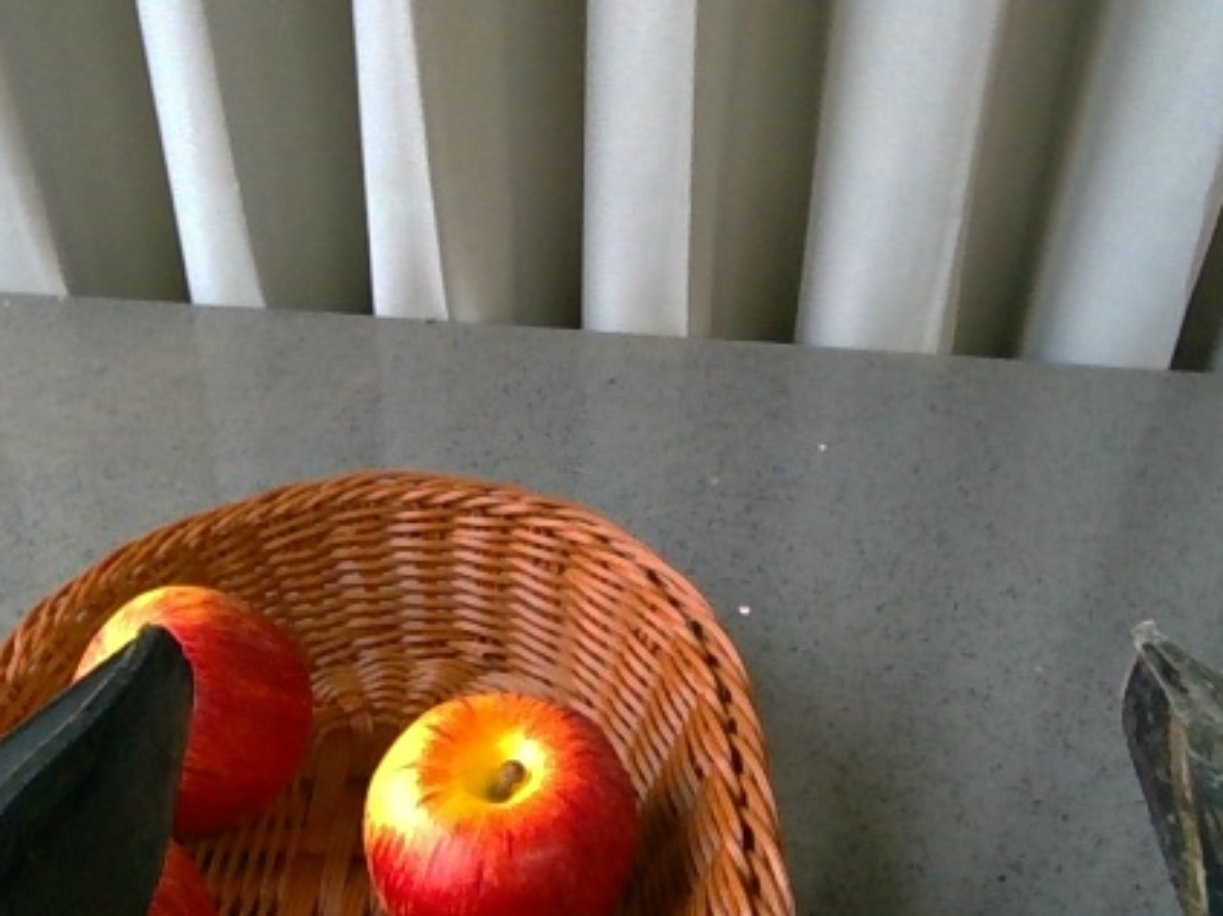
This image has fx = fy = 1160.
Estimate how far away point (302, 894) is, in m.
0.344
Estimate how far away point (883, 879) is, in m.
0.367
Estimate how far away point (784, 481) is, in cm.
56.0
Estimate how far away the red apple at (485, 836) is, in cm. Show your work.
True size: about 7.0 cm
Edge pixels: (365, 836), (637, 836)
Size in the image = 637 - 365 = 272 px
Distance = focal length * true size / size in the image = 1160 * 7.0 / 272 = 29.9 cm
